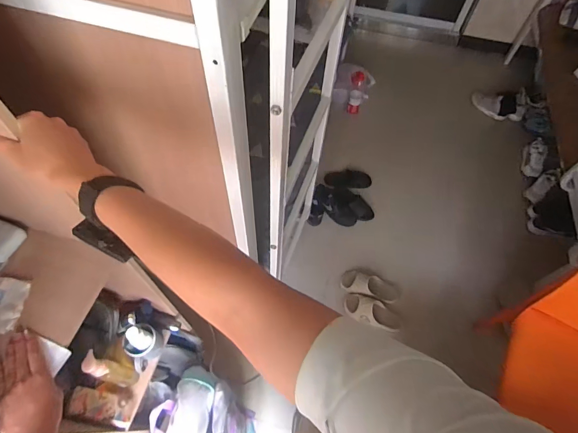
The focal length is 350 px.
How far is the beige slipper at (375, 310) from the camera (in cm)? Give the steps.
Edge pixels: (343, 301), (399, 321)
Physical size across the line of sight ≈ 28.2 cm
Apparent size = √((399 − 343)² + (321 − 301)²) = 59 px
Depth = focal length × physical size ÷ apparent size = 350 × 28.2 ÷ 59 = 167.3 cm
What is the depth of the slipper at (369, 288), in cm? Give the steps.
Edge pixels: (340, 278), (399, 293)
Physical size across the line of sight ≈ 29.9 cm
Apparent size = √((399 − 340)² + (293 − 278)²) = 61 px
Depth = focal length × physical size ÷ apparent size = 350 × 29.9 ÷ 61 = 171.6 cm
